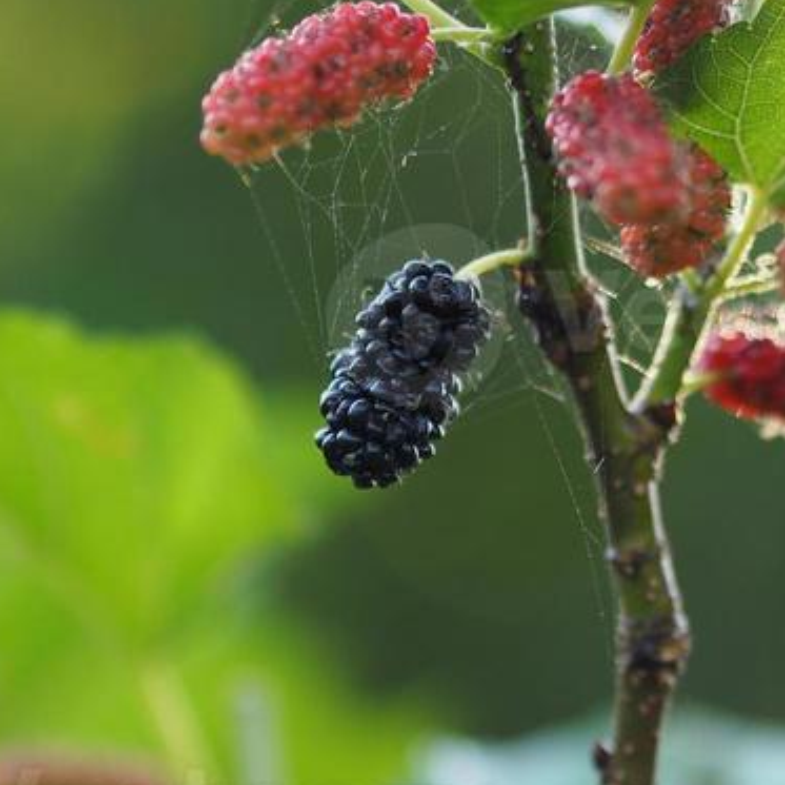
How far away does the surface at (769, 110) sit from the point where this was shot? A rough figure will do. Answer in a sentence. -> That's 12 in.
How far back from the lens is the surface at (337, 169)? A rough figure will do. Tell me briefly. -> About 15 in from the camera.
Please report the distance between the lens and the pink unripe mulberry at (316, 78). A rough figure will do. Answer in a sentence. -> The depth is 12 in.
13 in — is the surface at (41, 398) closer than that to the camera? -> nope
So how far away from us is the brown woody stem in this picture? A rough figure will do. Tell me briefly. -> Roughly 12 in.
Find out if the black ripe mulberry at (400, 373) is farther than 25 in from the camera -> nope
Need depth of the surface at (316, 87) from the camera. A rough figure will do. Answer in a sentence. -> I'd say 12 in.
